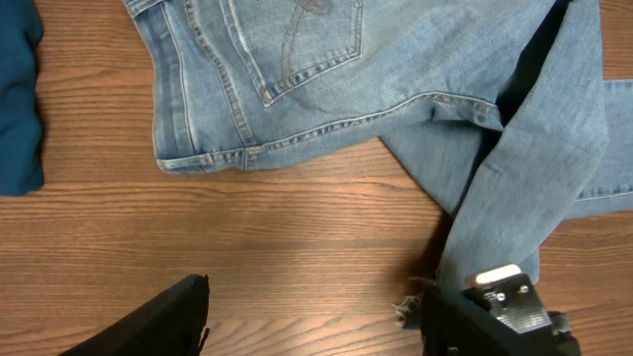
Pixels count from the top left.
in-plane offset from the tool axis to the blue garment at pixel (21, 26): 29.3 cm left, 6.9 cm up
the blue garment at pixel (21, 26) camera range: 31.4 cm
